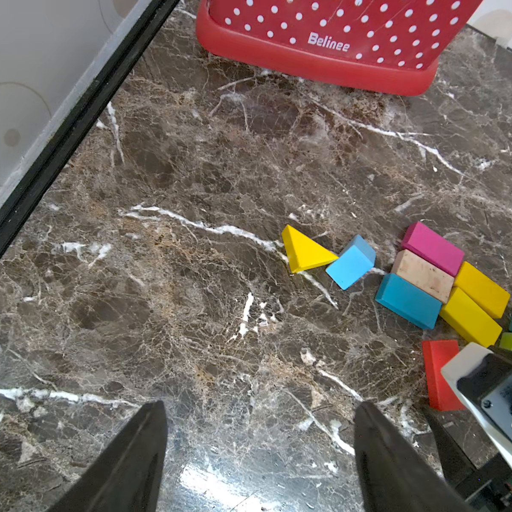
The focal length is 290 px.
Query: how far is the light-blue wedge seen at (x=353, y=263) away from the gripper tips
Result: 21.6 centimetres
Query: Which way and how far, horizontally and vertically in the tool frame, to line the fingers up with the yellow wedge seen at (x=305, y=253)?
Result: 4.6 centimetres to the right, 3.2 centimetres down
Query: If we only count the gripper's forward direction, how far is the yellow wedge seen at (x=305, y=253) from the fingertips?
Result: 17.9 centimetres
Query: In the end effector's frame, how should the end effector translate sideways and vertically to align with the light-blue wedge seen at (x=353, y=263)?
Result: 9.5 centimetres to the right, 4.7 centimetres down
